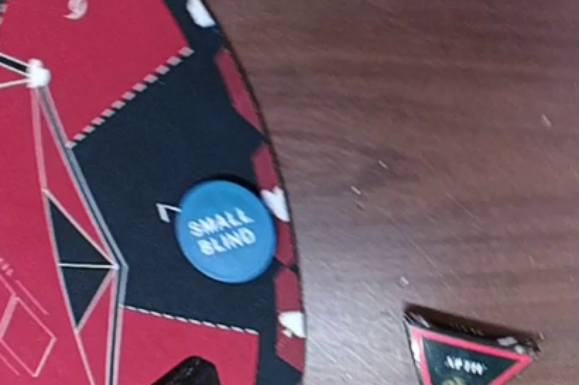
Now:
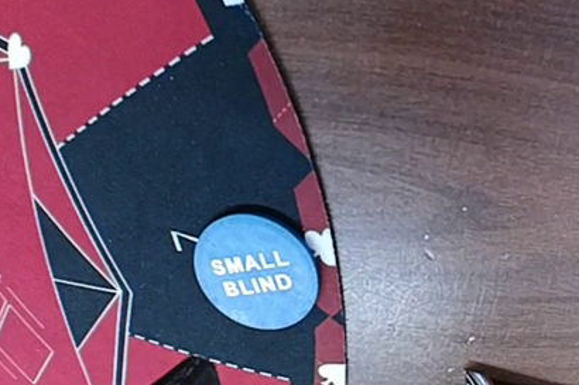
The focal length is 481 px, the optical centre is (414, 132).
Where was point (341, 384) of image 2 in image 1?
[299, 332]
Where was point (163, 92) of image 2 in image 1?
[151, 93]
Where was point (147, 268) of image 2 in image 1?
[139, 241]
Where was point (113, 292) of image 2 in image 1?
[110, 268]
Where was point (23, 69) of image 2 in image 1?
[41, 87]
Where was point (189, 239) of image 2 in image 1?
[173, 209]
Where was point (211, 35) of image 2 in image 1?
[187, 48]
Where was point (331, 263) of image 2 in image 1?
[284, 218]
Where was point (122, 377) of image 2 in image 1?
[115, 353]
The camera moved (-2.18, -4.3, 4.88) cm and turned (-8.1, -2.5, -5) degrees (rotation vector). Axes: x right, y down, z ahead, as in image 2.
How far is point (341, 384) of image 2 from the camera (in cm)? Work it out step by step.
Same point in image 1: (299, 332)
Lens distortion: too large to triangulate
Depth by eye ≈ 17.8 cm
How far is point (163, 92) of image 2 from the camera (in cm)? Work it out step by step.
Same point in image 1: (151, 93)
Lens distortion: too large to triangulate
Depth by eye ≈ 15.5 cm
